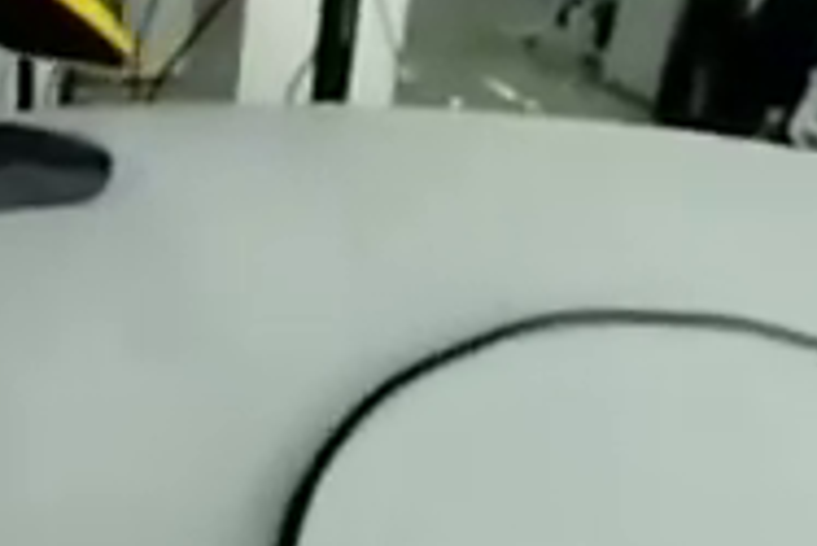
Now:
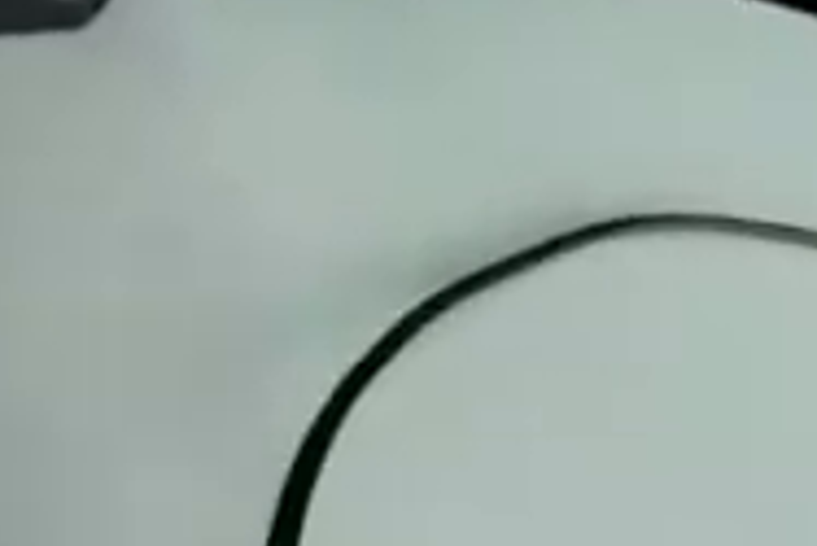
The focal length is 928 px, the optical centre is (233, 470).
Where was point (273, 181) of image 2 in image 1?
[263, 320]
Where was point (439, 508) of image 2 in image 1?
out of view
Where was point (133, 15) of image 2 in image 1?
[129, 192]
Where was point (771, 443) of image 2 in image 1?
[688, 484]
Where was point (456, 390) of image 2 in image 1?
[430, 465]
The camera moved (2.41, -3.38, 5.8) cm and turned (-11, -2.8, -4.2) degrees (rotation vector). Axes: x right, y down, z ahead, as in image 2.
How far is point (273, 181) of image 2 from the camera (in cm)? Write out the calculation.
In image 1: (263, 320)
Lens distortion: too large to triangulate
Estimated depth ≈ 29.5 cm
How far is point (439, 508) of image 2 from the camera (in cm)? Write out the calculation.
In image 1: out of view, so can't triangulate
Estimated depth ≈ 21.7 cm
